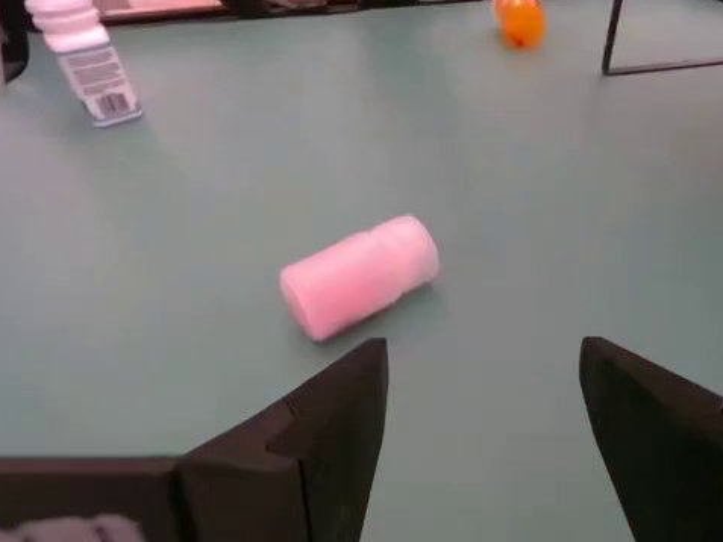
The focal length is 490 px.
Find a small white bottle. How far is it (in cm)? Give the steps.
Pixel: (102, 88)
Edges: (63, 67), (110, 43)
Apparent span = √((110 - 63)² + (67 - 43)²) = 53 px
Physical span ≈ 3.5 cm
Depth = focal length · physical span / apparent span = 490 · 3.5 / 53 = 32.4 cm
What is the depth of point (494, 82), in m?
0.401
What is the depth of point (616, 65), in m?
0.412
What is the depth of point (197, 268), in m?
0.250
